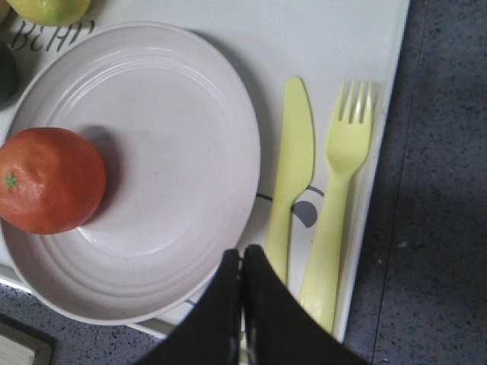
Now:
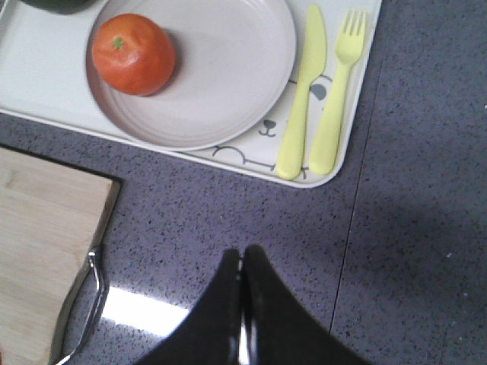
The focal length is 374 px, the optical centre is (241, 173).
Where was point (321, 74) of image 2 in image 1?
[308, 187]
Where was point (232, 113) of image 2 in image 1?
[186, 247]
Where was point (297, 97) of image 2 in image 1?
[275, 223]
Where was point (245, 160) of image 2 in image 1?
hidden
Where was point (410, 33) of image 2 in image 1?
[448, 110]
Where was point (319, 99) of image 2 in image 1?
[307, 225]
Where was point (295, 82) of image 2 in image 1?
[269, 198]
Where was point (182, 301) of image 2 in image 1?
out of view
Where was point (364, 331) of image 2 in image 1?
out of view
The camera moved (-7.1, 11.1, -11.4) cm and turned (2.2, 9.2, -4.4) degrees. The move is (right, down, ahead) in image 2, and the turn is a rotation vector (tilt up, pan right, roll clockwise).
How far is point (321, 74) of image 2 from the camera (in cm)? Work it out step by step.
In image 1: (308, 187)
Lens distortion: small
With the camera's turn undone = (308, 187) rotated by (-2.2, -9.2, 4.4) degrees = (246, 204)
Parallax in y = 204 − 74 = 130 px
Pixels from centre = 204 − 173 = 31 px
Depth = (focal length × move down − pixels from centre × move ahead) / parallax = (374 × 11.1 − 31 × (-11.4)) / 130 = (4151.4 − (-353.4)) / 130 = 4504.8 / 130 = 34.7 cm
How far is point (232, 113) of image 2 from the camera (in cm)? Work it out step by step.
In image 1: (186, 247)
Lens distortion: small
With the camera's turn undone = (186, 247) rotated by (-2.2, -9.2, 4.4) degrees = (115, 258)
Parallax in y = 258 − 113 = 145 px
Pixels from centre = 258 − 173 = 85 px
Depth = (focal length × move down − pixels from centre × move ahead) / parallax = (374 × 11.1 − 85 × (-11.4)) / 145 = (4151.4 − (-969)) / 145 = 5120.4 / 145 = 35.3 cm
